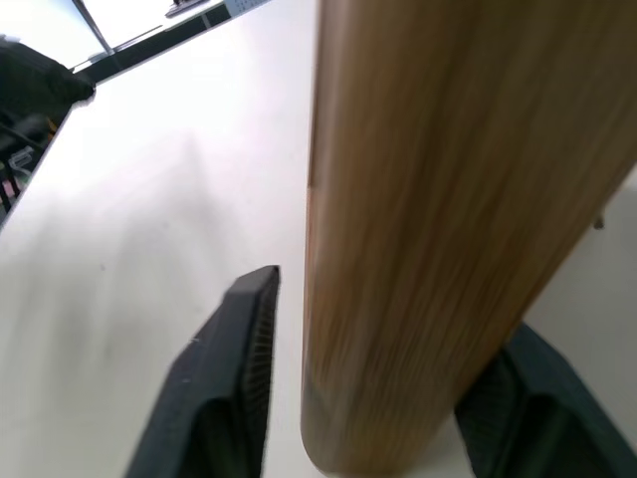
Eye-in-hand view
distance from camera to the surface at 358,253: 56 mm
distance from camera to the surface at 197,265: 194 mm
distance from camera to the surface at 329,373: 74 mm
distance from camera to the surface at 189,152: 293 mm
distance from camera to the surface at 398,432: 81 mm
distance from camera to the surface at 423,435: 83 mm
